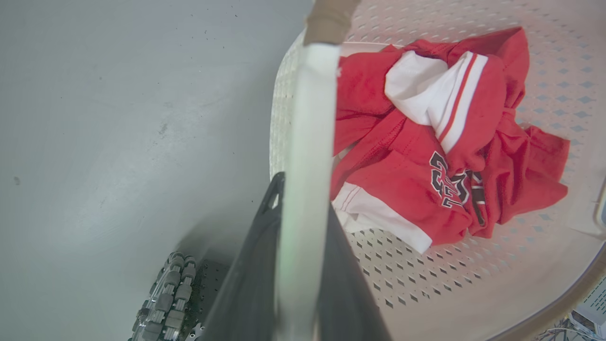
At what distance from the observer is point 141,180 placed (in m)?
0.380

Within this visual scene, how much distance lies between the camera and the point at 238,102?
38.7cm

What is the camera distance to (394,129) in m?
0.224

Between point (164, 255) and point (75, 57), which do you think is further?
point (164, 255)

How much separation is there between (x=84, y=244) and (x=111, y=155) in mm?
173

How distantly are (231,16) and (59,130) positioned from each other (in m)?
0.314

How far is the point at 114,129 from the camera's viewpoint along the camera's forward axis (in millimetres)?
350

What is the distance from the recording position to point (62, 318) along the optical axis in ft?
1.354

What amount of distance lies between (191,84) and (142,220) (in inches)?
9.92

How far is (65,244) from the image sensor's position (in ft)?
1.238

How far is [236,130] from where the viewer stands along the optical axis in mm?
399

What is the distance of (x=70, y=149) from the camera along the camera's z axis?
34.2 cm

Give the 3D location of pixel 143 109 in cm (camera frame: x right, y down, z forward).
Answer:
(-24.6, -8.4, 35.3)

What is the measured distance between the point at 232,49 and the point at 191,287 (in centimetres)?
37.1

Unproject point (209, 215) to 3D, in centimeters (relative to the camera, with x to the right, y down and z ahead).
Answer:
(-17.3, 9.8, 43.1)

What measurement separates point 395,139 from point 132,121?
0.380m

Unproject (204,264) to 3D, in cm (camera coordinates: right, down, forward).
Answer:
(-18.6, 19.1, 43.5)

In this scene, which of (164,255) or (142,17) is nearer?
(142,17)

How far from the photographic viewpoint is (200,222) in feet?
1.406

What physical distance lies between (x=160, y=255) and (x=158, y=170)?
170 mm
